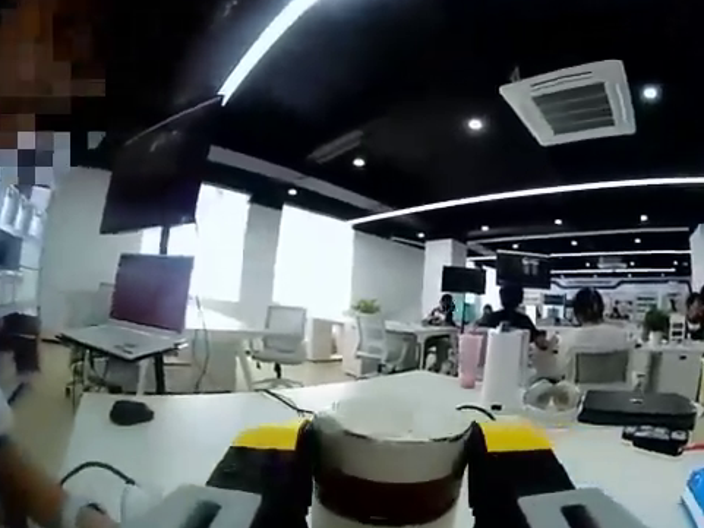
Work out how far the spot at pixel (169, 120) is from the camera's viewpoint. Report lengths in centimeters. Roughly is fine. Roughly 79 cm.
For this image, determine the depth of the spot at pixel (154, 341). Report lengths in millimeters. 684 mm or so.
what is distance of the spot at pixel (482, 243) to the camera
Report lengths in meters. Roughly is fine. About 5.77 m.
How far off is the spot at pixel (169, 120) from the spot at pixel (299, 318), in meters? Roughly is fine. I get 2.57 m.
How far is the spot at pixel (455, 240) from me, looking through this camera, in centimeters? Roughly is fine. About 586 cm.
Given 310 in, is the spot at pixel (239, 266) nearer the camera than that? Yes.
